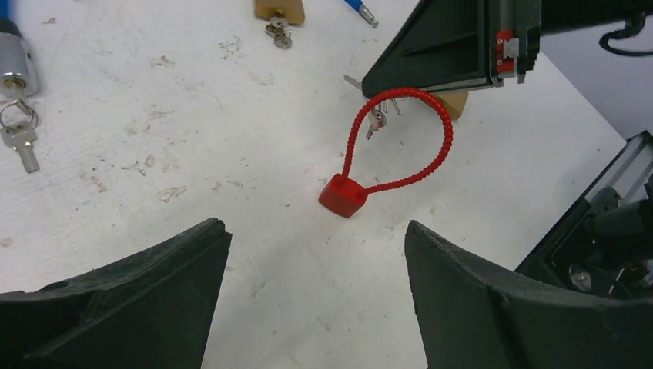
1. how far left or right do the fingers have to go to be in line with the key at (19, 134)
Left: 216 mm.
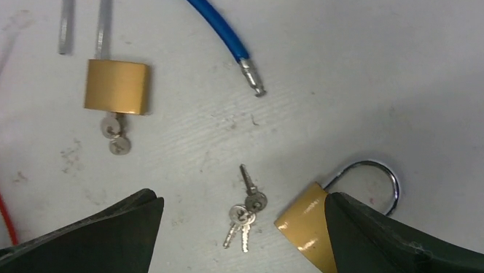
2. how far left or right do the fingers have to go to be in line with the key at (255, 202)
Right: 10 mm.
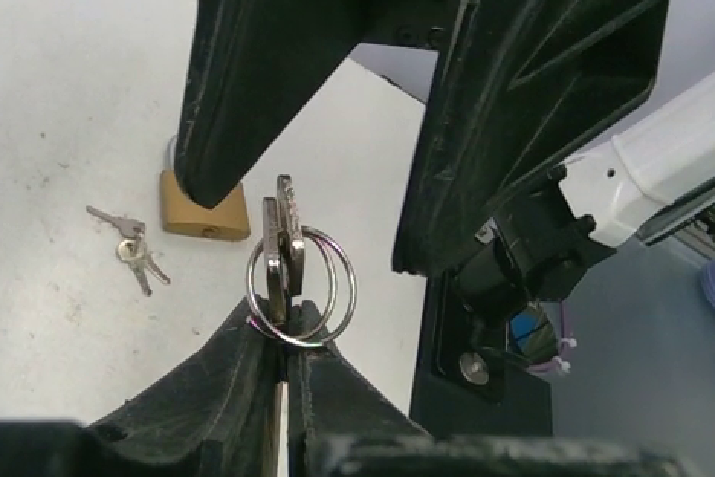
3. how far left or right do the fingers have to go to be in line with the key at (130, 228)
Left: 123 mm.
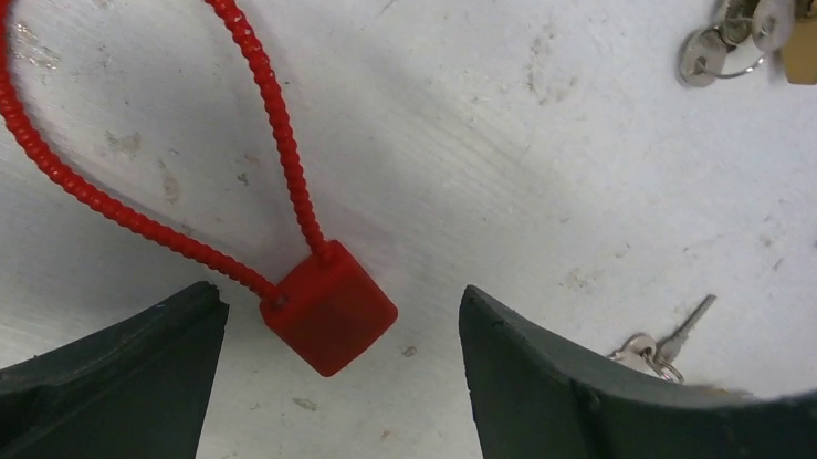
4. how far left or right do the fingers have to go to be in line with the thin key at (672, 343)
Right: 159 mm.
